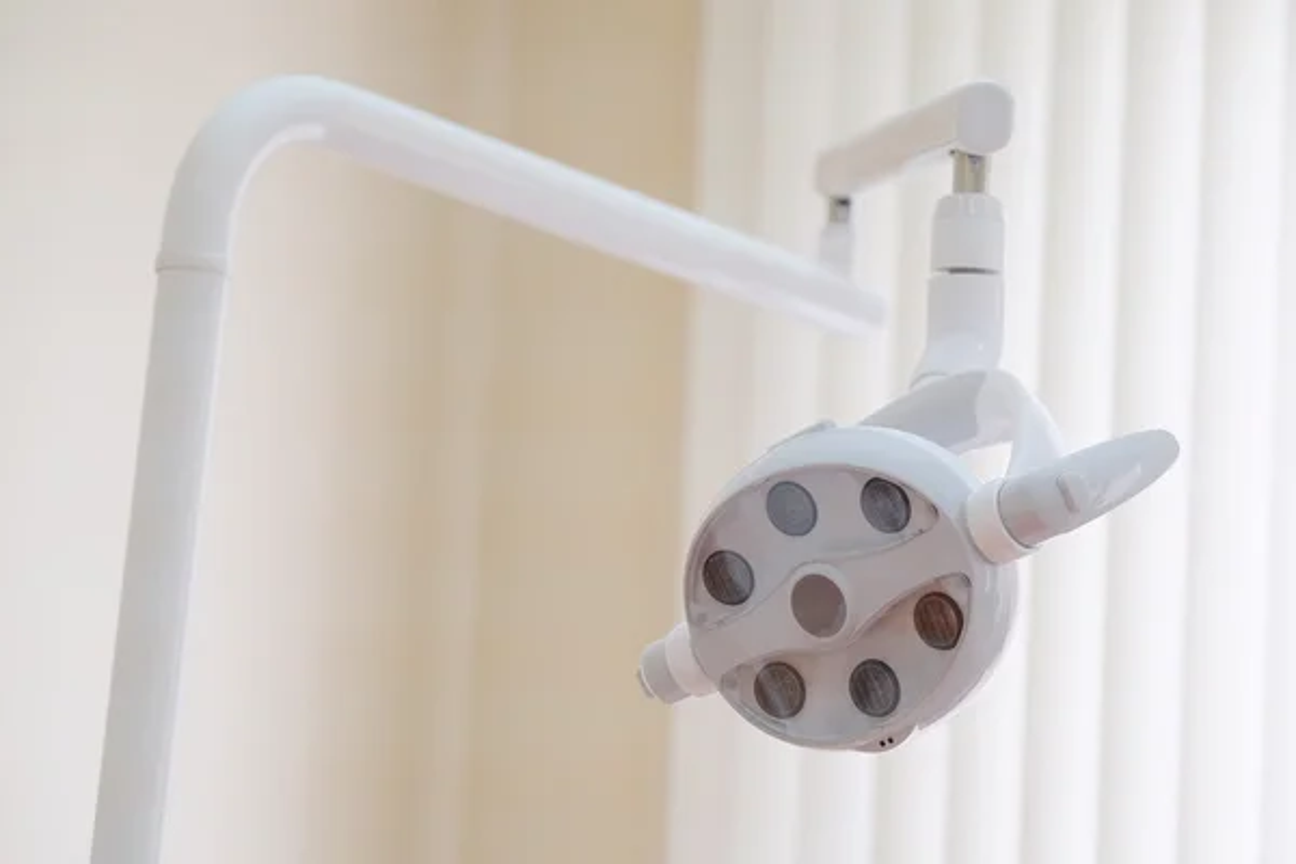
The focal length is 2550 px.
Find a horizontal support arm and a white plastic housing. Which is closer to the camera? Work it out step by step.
Horizontal support arm: pixel (495, 193), depth ≈ 173.4 cm
White plastic housing: pixel (858, 582), depth ≈ 154.5 cm
Comparison: 154.5 < 173.4
Closer to the camera: white plastic housing
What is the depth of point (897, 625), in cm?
155.3
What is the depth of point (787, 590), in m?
1.577
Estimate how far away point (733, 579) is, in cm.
160.8
